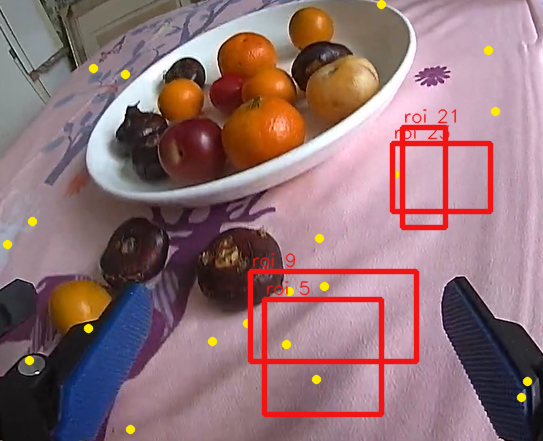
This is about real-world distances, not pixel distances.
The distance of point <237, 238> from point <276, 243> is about 1.8 cm.
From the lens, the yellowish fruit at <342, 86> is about 20.6 cm away.
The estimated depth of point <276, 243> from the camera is 18.8 cm.
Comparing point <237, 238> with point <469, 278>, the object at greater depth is point <237, 238>.
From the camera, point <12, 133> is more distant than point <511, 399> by 114.0 cm.
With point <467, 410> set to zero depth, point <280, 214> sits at 9.9 cm.
